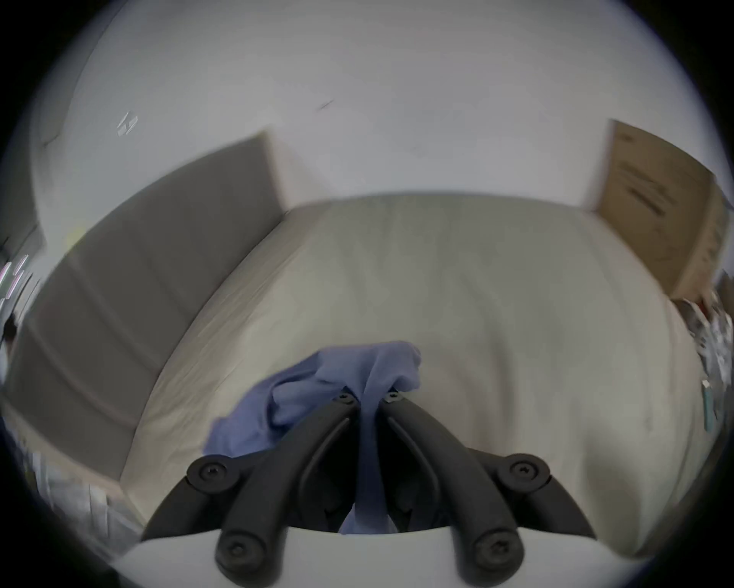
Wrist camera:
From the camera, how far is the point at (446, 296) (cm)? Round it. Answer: 39 cm
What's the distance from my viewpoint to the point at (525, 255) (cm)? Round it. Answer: 45 cm
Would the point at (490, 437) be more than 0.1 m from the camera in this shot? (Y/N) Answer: Y
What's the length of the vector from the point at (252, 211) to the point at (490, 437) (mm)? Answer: 850 mm
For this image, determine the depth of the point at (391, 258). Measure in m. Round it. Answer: 0.50 m
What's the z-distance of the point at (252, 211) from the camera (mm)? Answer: 652 mm
